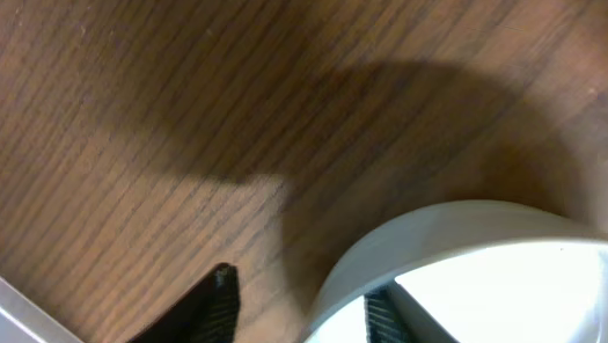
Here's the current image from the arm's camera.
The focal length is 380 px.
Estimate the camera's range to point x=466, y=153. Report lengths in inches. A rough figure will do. 4 inches
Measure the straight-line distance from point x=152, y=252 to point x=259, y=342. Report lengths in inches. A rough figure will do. 2 inches
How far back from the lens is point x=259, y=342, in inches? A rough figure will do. 6 inches
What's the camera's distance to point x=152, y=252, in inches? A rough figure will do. 5 inches
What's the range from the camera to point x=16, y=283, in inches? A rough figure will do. 6 inches
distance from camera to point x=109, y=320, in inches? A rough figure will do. 6 inches
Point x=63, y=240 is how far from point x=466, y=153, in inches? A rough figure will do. 6 inches
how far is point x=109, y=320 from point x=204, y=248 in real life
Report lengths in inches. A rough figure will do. 2 inches
